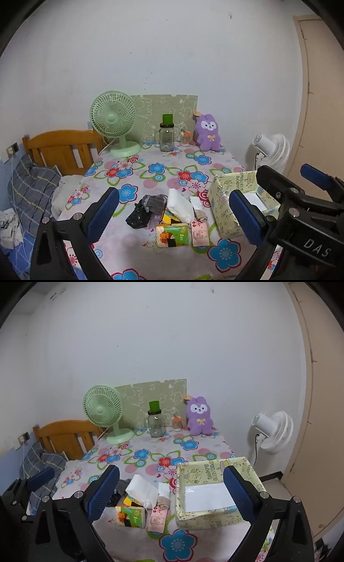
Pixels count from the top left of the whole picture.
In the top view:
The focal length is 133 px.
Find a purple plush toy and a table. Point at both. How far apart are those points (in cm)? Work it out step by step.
Purple plush toy: pixel (207, 133), depth ≈ 68.7 cm
Table: pixel (193, 162), depth ≈ 59.6 cm
Offset across the image ≈ 16.7 cm
Depth offset = 68.7 − 59.6 = 9.1 cm
Straight-line distance = √(offset across the image² + depth offset²) = √(16.7² + 9.1²) = 19.0 cm
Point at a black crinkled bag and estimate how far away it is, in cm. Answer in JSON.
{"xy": [137, 216], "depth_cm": 29.5}
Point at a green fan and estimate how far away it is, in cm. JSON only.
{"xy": [114, 125], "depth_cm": 51.2}
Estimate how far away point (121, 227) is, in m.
0.28
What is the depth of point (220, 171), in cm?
52.4
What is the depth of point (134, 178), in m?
0.48
